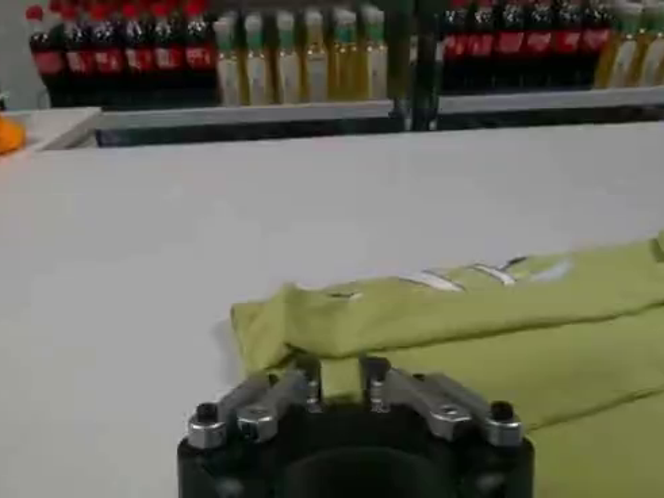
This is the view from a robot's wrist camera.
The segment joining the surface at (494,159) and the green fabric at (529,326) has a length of 34 cm.
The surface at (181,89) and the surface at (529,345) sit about 107 cm from each other.
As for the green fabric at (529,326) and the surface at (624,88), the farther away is the surface at (624,88).
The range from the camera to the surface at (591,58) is 116 cm.
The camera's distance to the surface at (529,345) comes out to 27 cm.
